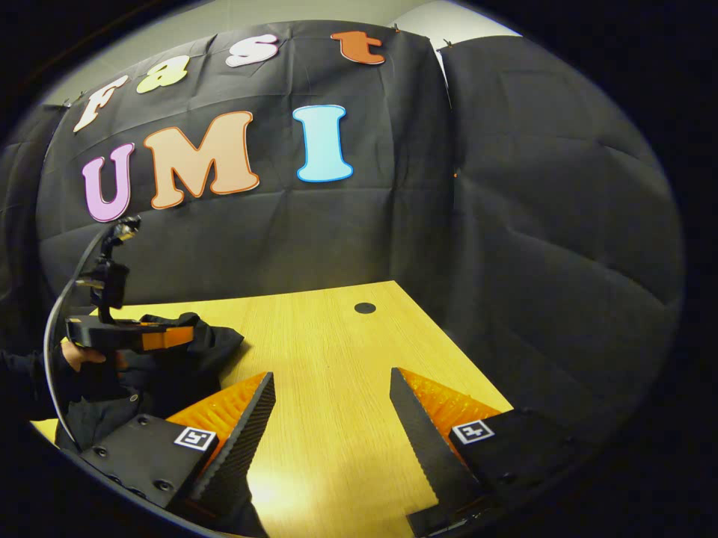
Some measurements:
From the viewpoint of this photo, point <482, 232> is 788 mm away.
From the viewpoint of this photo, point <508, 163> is 609 mm away.
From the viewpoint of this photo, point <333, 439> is 258 mm away.
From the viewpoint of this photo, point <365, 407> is 323 mm away.
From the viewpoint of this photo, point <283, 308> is 633 mm away.
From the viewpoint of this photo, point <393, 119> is 671 mm away.
